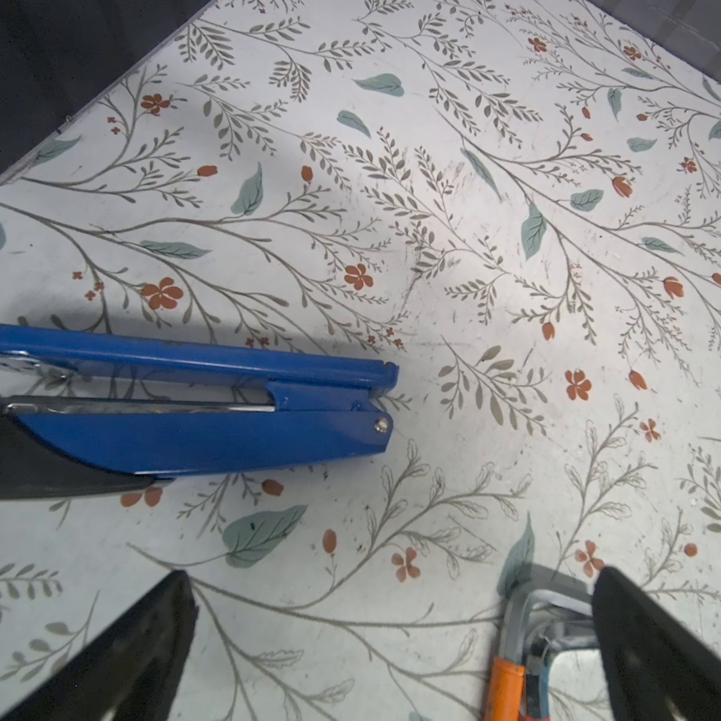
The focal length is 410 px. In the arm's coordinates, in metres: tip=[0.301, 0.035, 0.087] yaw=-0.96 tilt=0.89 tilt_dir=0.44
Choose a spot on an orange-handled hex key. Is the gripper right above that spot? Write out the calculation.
Orange-handled hex key: at (504, 687)
Going straight down, the gripper lands at: (347, 575)
Offset right in the image ≈ 0.061 m
Offset up in the image ≈ -0.037 m
Image right, in the arm's axes = (cos(yaw), sin(yaw)) = (cos(-0.96), sin(-0.96)) = (0.574, -0.819)
Image up, in the arm's axes = (-sin(yaw), cos(yaw)) = (0.819, 0.574)
Move = offset right × image right + offset up × image up = 0.061 × (0.574, -0.819) + (-0.037) × (0.819, 0.574) = (0.005, -0.071) m
Goal = tip + move = (0.301, 0.035) + (0.005, -0.071) = (0.306, -0.036) m
Length of the move = √(0.005² + (-0.071)²) = 0.071 m
Lined up (within 0.02 m)? 0.071 ≥ 0.02, so no
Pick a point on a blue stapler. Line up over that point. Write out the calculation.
Blue stapler: at (188, 424)
Going straight down, the gripper lands at: (347, 575)
Offset right in the image ≈ -0.061 m
Offset up in the image ≈ 0.047 m
Image right, in the arm's axes = (cos(yaw), sin(yaw)) = (cos(-0.96), sin(-0.96)) = (0.574, -0.819)
Image up, in the arm's axes = (-sin(yaw), cos(yaw)) = (0.819, 0.574)
Move = offset right × image right + offset up × image up = -0.061 × (0.574, -0.819) + 0.047 × (0.819, 0.574) = (0.003, 0.077) m
Goal = tip + move = (0.301, 0.035) + (0.003, 0.077) = (0.304, 0.112) m
Length of the move = √(0.003² + 0.077²) = 0.077 m
Lined up already (within 0.02 m)? 0.077 ≥ 0.02, so no
